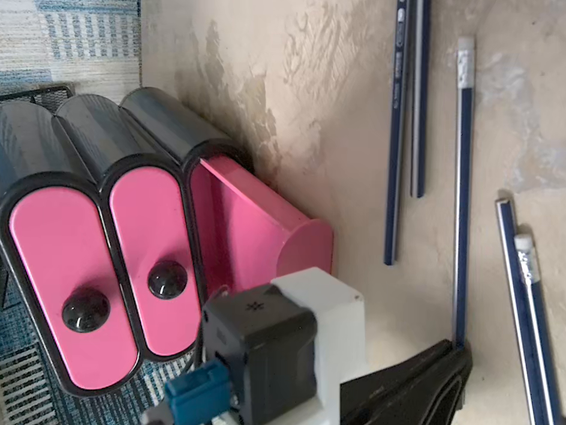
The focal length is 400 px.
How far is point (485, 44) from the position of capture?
0.157 metres

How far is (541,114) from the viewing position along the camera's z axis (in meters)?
0.142

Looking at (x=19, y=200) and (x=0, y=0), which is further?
(x=0, y=0)

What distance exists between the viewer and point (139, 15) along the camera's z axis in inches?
23.98

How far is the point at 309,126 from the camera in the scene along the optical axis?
0.289 meters

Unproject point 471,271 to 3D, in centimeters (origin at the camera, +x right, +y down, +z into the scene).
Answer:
(9.7, 2.8, 19.3)

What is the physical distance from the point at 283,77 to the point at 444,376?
217 millimetres

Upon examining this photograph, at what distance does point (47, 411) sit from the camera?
32.79 inches

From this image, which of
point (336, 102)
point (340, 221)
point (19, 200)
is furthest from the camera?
point (19, 200)

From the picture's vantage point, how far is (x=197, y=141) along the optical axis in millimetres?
366

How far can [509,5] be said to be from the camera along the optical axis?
0.470ft

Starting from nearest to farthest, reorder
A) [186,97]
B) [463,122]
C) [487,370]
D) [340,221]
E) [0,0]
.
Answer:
1. [463,122]
2. [487,370]
3. [340,221]
4. [186,97]
5. [0,0]

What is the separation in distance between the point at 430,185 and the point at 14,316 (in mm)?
932

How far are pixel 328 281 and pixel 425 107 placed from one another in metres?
0.101

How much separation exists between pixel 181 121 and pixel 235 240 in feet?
0.379

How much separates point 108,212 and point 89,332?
8.7 centimetres

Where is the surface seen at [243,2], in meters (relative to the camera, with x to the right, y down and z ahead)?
(-0.027, -0.150, 0.324)

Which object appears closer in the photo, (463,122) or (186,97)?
(463,122)

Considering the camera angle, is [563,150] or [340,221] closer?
[563,150]

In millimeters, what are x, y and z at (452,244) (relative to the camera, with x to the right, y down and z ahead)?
(90, 16, 200)

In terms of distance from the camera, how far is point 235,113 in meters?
0.392

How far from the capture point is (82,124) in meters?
0.408

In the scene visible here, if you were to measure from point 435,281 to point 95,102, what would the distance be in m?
0.384
